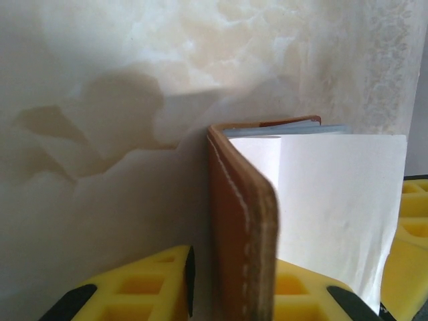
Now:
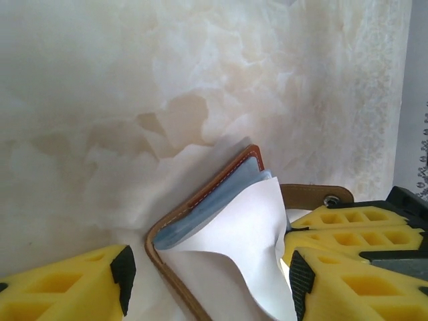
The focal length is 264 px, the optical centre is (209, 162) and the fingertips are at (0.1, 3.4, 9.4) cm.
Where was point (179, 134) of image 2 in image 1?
[112, 138]
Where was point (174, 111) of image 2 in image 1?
[99, 100]
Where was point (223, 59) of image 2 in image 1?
[186, 14]
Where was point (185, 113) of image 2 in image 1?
[121, 102]
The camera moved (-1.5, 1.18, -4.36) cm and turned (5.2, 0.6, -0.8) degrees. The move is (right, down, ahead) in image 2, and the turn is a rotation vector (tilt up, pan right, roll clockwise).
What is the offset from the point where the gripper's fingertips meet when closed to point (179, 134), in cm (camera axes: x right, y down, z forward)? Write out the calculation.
Same point in image 1: (112, 138)
Lens distortion: small
Without the rotation = (112, 138) rotated by (-5.2, -0.6, 0.8) degrees = (109, 161)
Shift in x = 109 - 179 = -70 px
Pixels from centre = 109 - 209 = -100 px
Depth = (focal length * move right - pixels from centre * move ahead) / shift = (264 * (-1.5) - (-100) * (-4.36)) / (-70) = (-396 - 436) / (-70) = -832 / (-70) = 11.9 cm
Right of the camera = (x - centre x) * depth / focal length = (179 - 209) * 11.9 / 264 = -1.4 cm
Down from the camera = (y - centre y) * depth / focal length = (134 - 162) * 11.9 / 264 = -1.3 cm
Offset = (right, down, depth) - fingertips = (-1.4, -1.3, 11.9) - (0.1, 3.4, 9.4) = (-1.5, -4.7, 2.5) cm
Between the fingers? no
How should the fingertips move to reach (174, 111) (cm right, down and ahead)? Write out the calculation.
Same point in image 1: (99, 100)
Lens distortion: small
Without the rotation = (99, 100) rotated by (-5.2, -0.6, 0.8) degrees = (98, 123)
Shift in x = 98 - 174 = -76 px
Pixels from centre = 98 - 209 = -111 px
Depth = (focal length * move right - pixels from centre * move ahead) / shift = (264 * (-1.5) - (-111) * (-4.36)) / (-76) = (-396 - 483.96) / (-76) = -879.96 / (-76) = 11.6 cm
Right of the camera = (x - centre x) * depth / focal length = (174 - 209) * 11.6 / 264 = -1.5 cm
Down from the camera = (y - centre y) * depth / focal length = (111 - 162) * 11.6 / 264 = -2.2 cm
Offset = (right, down, depth) - fingertips = (-1.5, -2.2, 11.6) - (0.1, 3.4, 9.4) = (-1.6, -5.6, 2.2) cm
Between the fingers? no
